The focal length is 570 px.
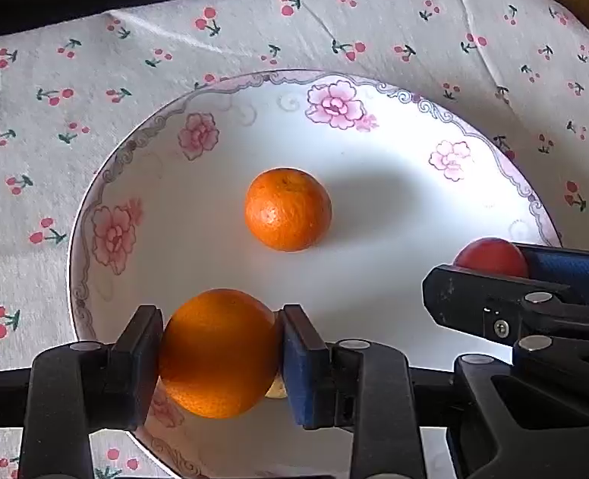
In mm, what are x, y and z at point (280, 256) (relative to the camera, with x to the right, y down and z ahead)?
(-5, 7, 222)

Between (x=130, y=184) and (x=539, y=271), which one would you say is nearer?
(x=539, y=271)

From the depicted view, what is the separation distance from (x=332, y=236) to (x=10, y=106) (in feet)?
0.56

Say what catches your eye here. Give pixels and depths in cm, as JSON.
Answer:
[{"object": "wide white plate", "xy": [379, 117], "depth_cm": 24.7}]

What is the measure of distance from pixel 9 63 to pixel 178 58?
92 mm

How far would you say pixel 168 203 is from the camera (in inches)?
8.57

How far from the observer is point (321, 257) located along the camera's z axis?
0.23m

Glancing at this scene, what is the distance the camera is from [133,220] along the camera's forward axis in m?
0.20

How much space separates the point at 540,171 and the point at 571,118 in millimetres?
56

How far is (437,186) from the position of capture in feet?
0.80

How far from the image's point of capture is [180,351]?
0.449 feet

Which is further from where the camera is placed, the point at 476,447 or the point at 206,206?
the point at 206,206

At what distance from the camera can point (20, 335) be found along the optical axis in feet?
0.63

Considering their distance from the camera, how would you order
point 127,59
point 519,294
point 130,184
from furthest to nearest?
point 127,59, point 130,184, point 519,294

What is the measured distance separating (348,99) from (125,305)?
131 mm

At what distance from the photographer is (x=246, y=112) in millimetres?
237

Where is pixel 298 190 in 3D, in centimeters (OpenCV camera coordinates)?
(0.2, -1.8, 20.8)

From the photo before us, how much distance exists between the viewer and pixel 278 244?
214 millimetres
